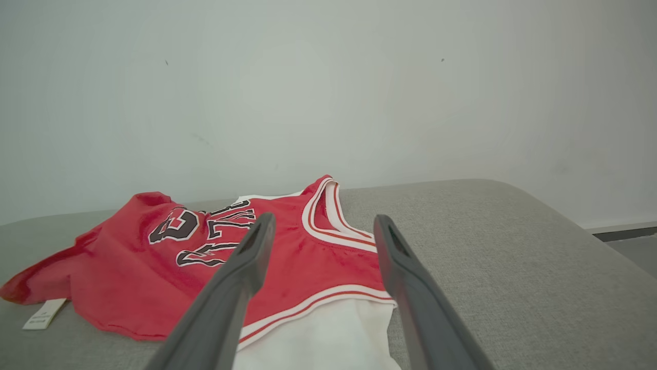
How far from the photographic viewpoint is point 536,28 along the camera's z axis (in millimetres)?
469

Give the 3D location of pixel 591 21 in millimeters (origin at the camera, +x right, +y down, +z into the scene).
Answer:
(523, -320, 460)

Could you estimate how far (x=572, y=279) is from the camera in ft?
0.779

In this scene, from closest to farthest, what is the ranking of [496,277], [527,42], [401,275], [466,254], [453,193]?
[401,275] → [496,277] → [466,254] → [453,193] → [527,42]

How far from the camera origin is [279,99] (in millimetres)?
531

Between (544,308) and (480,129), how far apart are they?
1.461 feet

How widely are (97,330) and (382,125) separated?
0.539 metres

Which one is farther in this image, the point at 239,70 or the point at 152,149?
the point at 152,149

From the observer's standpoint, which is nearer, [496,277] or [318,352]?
[318,352]

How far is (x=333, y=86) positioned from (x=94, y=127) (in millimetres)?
544

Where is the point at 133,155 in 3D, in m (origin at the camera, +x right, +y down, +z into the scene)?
(-0.452, -0.067, 0.582)

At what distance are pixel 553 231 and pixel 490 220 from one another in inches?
2.85

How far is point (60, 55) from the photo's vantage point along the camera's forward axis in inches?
19.12

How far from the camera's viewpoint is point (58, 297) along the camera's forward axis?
24.3 cm

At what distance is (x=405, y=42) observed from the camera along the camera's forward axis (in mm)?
484

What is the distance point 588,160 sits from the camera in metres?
0.595

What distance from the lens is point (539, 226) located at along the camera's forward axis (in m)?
0.318

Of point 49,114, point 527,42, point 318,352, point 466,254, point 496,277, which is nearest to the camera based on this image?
point 318,352

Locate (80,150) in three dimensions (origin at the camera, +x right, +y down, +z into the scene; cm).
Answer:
(-57.9, -8.0, 57.6)

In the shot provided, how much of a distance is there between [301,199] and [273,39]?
32.4cm

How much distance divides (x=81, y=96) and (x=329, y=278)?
2.174 feet

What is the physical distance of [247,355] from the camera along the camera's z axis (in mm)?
180

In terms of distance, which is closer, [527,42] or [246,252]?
[246,252]
